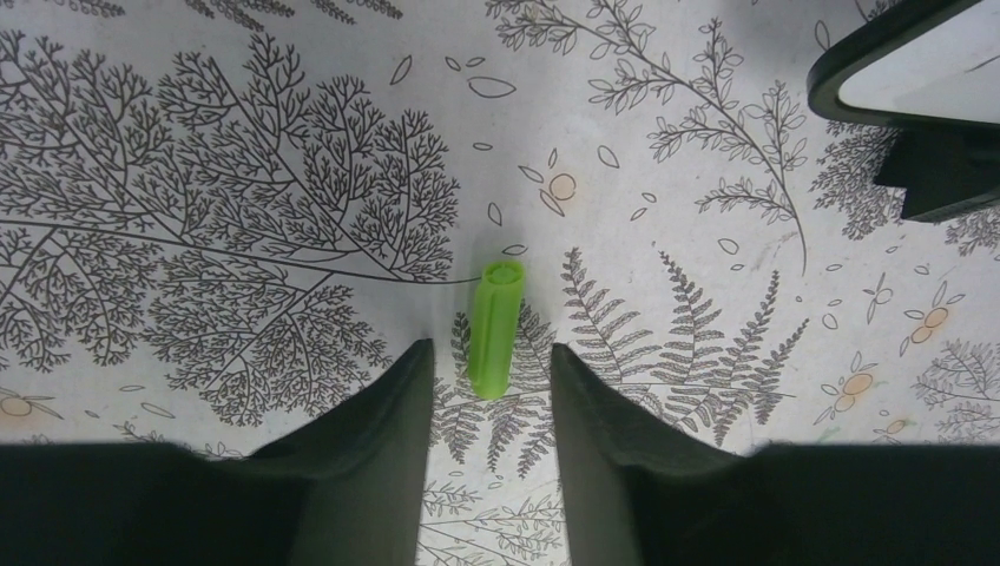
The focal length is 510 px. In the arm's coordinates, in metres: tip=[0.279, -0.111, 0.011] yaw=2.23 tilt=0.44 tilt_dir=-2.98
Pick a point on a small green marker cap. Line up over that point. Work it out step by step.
Small green marker cap: pixel (501, 285)
Where the gripper would land: (495, 352)
Gap right in the picture ≈ 0.001 m
Gap up in the picture ≈ 0.023 m
Picture right, in the arm's axes = (cos(yaw), sin(yaw)) = (cos(2.23), sin(2.23)) = (-0.612, 0.790)
Picture up, in the arm's axes = (-sin(yaw), cos(yaw)) = (-0.790, -0.612)
Move = gap right * picture right + gap up * picture up = 0.001 * (-0.612, 0.790) + 0.023 * (-0.790, -0.612) = (-0.019, -0.013) m
New position = tip + move = (0.279, -0.111) + (-0.019, -0.013) = (0.260, -0.124) m
Length of the move = sqrt((-0.019)^2 + (-0.013)^2) = 0.023 m
Lined up to begin with (within 0.02 m)? 0.023 >= 0.02, so no
